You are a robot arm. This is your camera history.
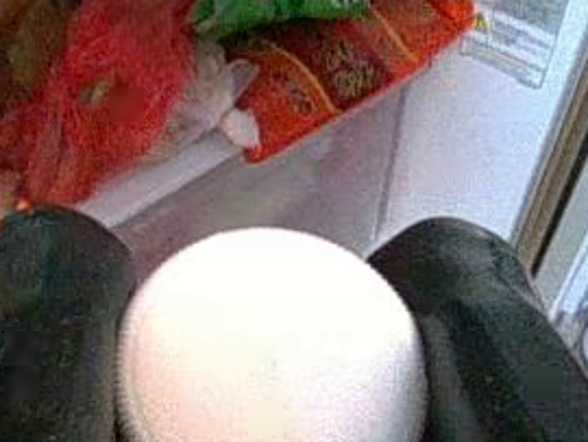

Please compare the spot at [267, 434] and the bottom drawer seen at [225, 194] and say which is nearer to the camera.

the spot at [267, 434]

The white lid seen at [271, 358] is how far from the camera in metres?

0.076 m

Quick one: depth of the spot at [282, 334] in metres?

0.078 m

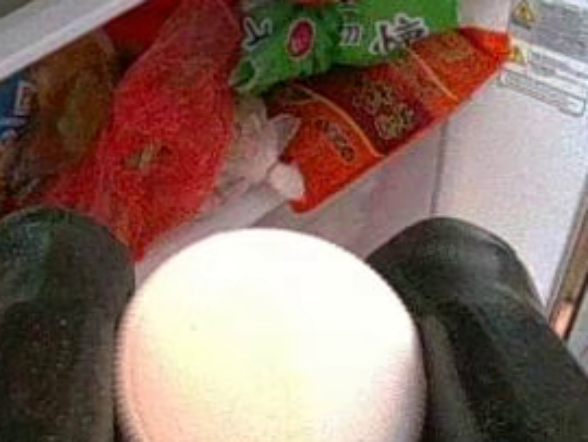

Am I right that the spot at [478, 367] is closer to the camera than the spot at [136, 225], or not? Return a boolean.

true

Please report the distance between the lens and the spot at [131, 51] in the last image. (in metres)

0.594 m

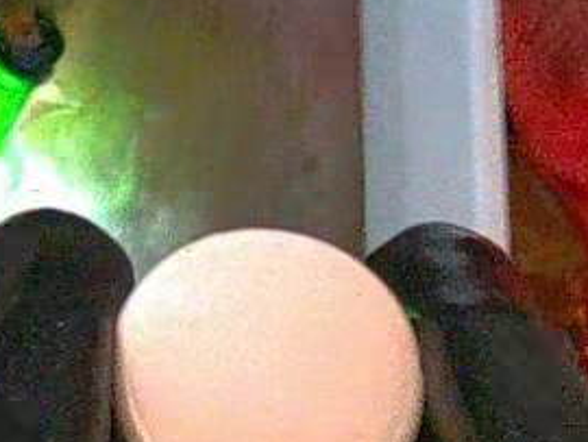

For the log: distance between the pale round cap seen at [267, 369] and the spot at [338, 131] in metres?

0.153 m

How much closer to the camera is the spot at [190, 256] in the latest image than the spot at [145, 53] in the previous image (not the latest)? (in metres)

0.492 m

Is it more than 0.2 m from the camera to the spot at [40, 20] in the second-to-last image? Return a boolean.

true

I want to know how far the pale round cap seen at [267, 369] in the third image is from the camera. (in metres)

0.077 m

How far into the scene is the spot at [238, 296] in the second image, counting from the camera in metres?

0.080 m

